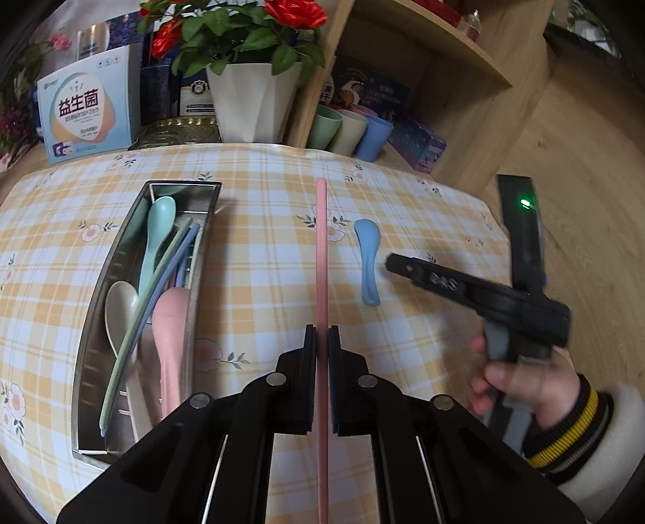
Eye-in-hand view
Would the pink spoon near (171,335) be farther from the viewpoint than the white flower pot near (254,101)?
No.

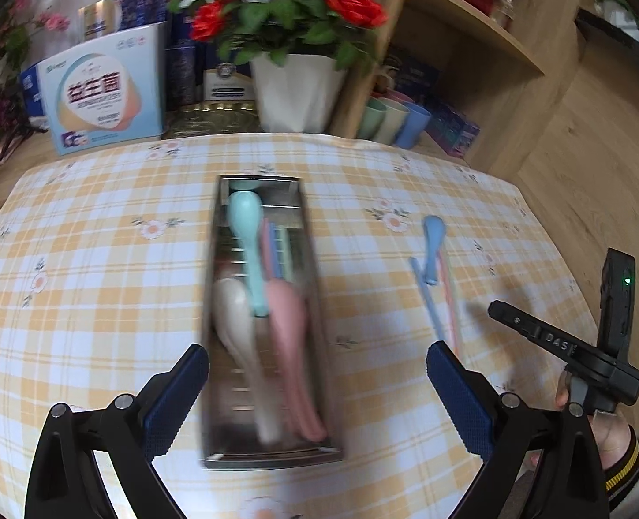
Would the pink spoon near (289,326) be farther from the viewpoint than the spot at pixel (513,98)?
No.

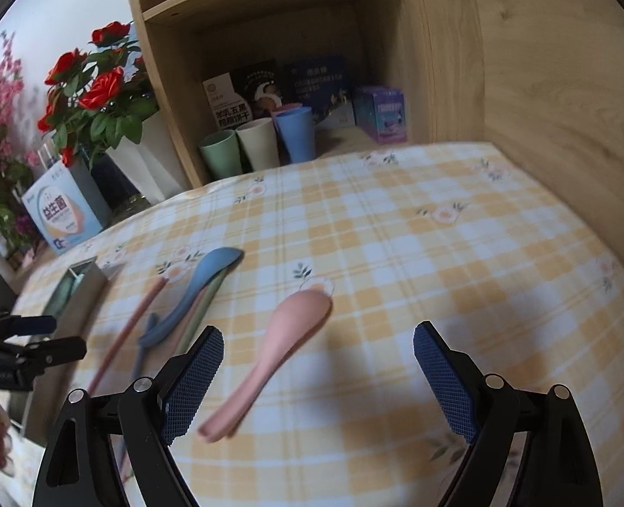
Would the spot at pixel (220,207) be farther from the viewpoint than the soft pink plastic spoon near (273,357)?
Yes.

